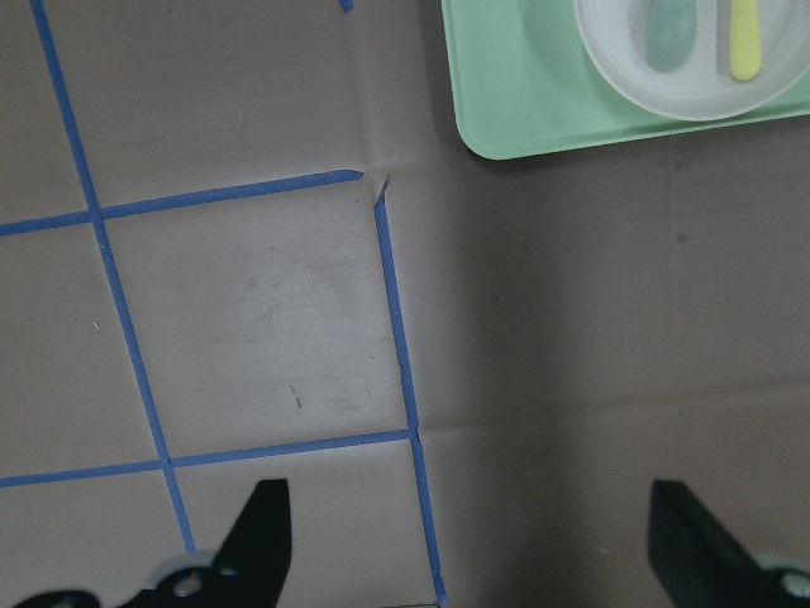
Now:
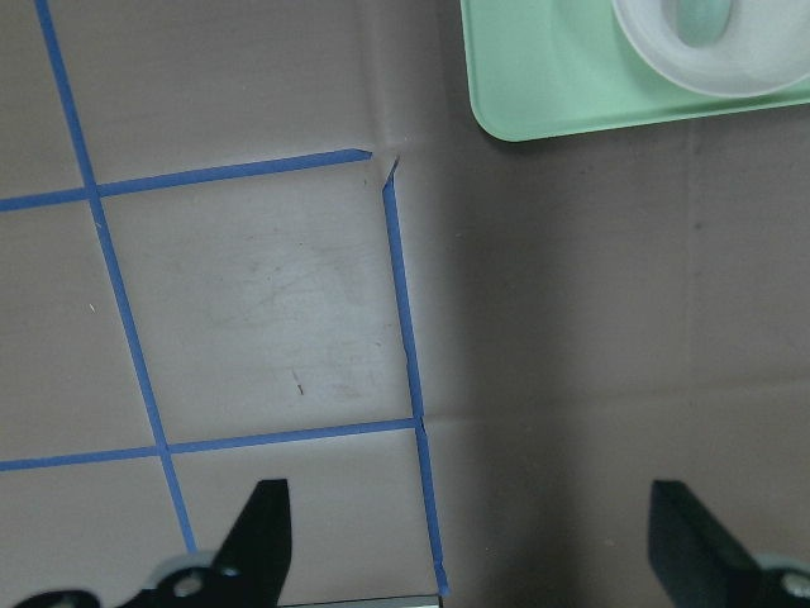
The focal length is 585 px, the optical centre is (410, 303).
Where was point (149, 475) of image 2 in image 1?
[152, 489]
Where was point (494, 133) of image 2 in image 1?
[480, 152]
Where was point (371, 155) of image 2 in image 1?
[362, 175]
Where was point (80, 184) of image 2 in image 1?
[84, 207]
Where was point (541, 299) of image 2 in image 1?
[530, 311]
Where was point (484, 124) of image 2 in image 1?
[470, 144]
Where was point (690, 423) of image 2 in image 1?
[680, 431]
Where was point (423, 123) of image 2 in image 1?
[412, 144]
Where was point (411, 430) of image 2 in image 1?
[407, 441]
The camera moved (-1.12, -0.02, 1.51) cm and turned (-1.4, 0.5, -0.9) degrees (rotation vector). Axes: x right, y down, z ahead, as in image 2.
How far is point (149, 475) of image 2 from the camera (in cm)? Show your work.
Same point in image 1: (152, 489)
Lens distortion: small
With the camera's turn undone = (152, 489) rotated by (1.4, -0.5, 0.9) degrees = (145, 470)
Shift in y = 470 − 475 = -5 px, too small to triangulate
Estimated depth ≈ 54.8 cm
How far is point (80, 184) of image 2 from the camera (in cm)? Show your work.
Same point in image 1: (84, 207)
Lens distortion: small
With the camera's turn undone = (84, 207) rotated by (1.4, -0.5, 0.9) degrees = (77, 187)
Shift in x = 77 − 80 = -3 px, too small to triangulate
Estimated depth ≈ 47.6 cm
